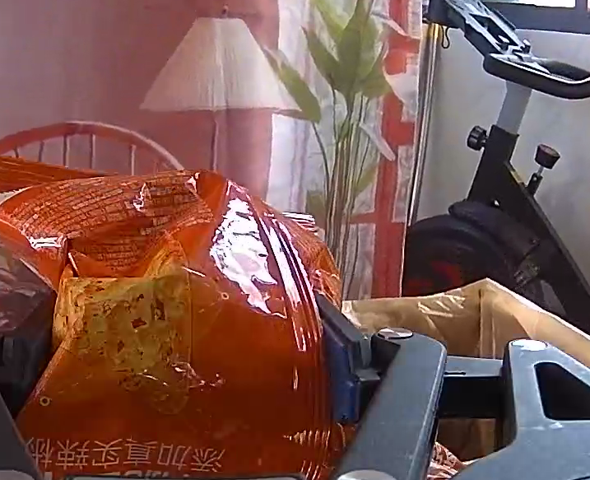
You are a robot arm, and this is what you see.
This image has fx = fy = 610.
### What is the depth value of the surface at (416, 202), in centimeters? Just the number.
171.8

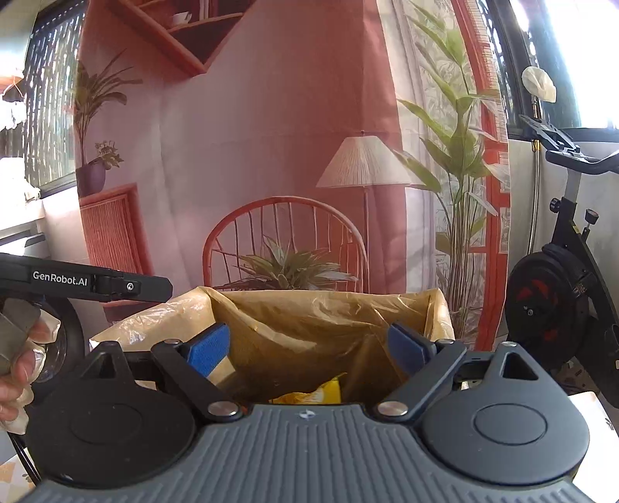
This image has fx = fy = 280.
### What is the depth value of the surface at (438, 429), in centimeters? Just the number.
4.7

